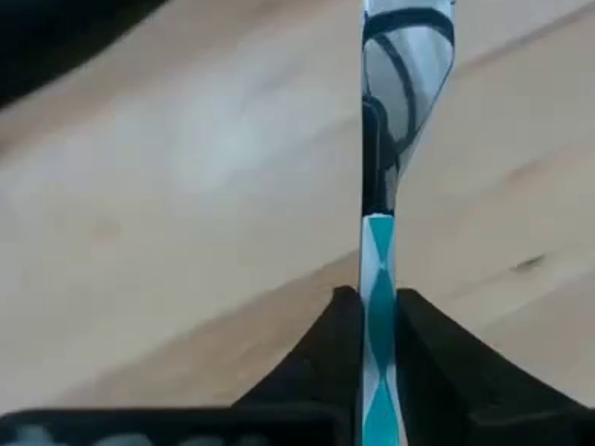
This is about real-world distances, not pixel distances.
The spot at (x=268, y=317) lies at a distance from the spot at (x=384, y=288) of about 90 mm.
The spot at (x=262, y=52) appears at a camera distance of 183 mm.
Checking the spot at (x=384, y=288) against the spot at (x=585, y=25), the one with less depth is the spot at (x=384, y=288).
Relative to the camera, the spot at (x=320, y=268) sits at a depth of 179 mm.
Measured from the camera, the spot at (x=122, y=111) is 187 mm away.
